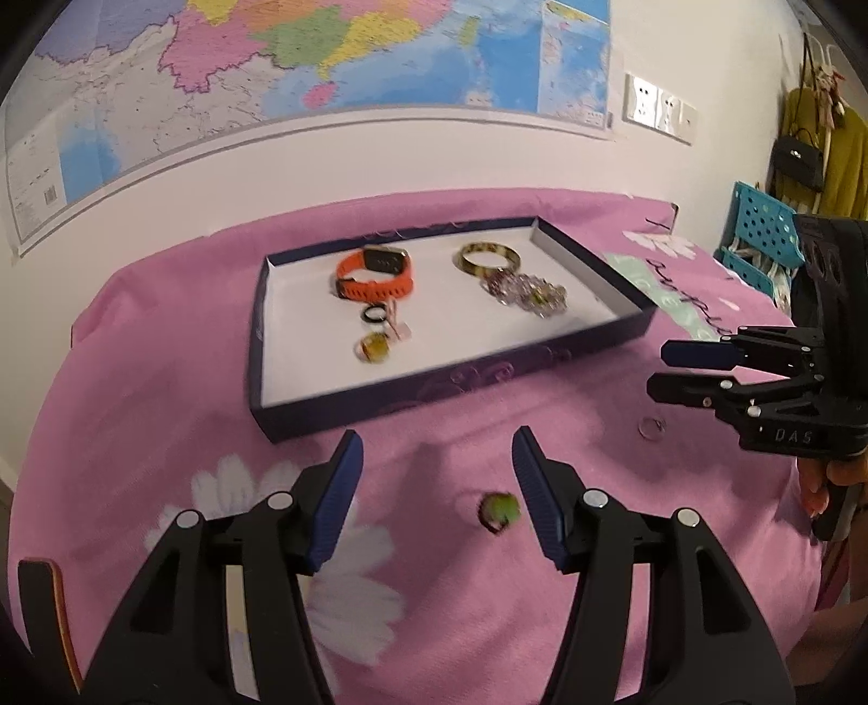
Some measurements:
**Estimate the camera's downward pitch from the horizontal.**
~43 degrees

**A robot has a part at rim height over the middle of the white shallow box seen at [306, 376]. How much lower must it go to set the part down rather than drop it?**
~1.1 inches

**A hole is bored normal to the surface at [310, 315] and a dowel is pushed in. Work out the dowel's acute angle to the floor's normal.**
~2 degrees

